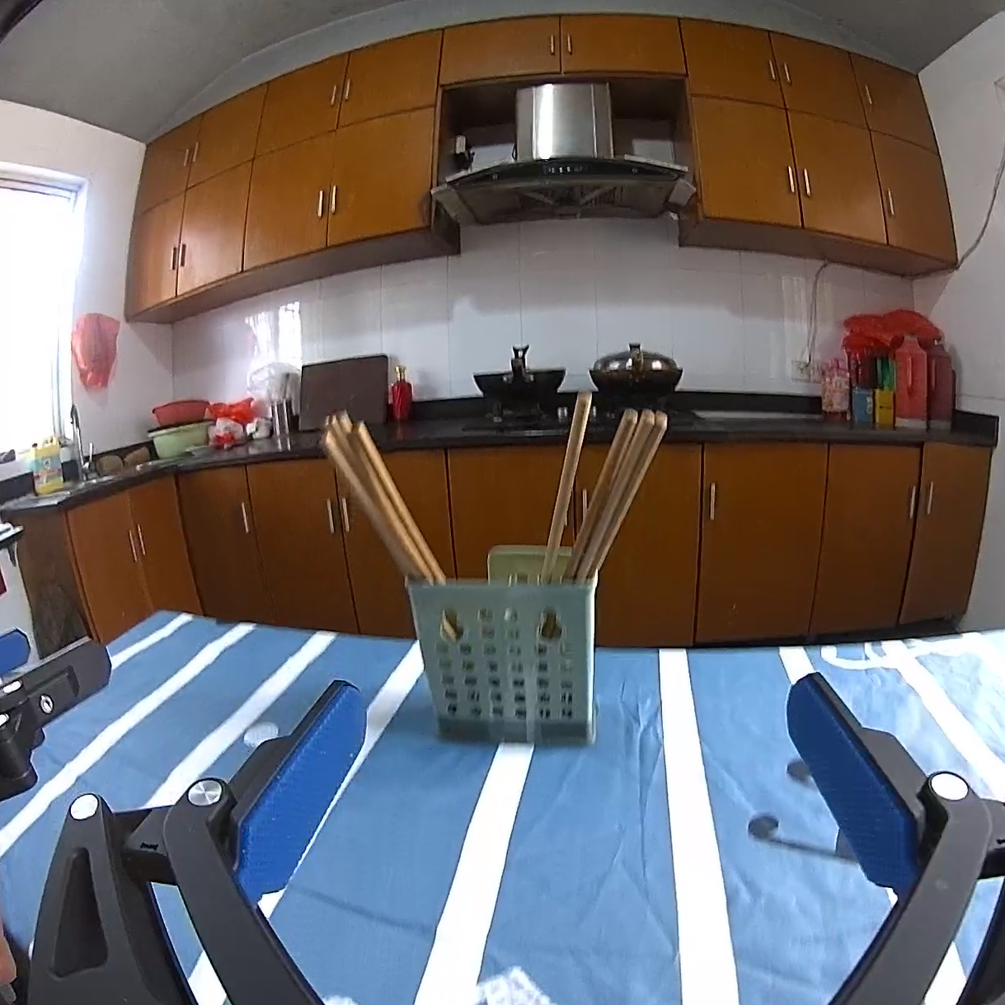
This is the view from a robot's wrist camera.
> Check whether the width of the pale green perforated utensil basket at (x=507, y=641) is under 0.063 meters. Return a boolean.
false
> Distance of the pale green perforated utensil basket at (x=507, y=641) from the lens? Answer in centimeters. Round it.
Looks like 35 centimeters.
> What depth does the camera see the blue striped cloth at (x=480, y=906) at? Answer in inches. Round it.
Somewhere near 9 inches.
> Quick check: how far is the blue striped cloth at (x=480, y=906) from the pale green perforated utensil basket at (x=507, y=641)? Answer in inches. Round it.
7 inches
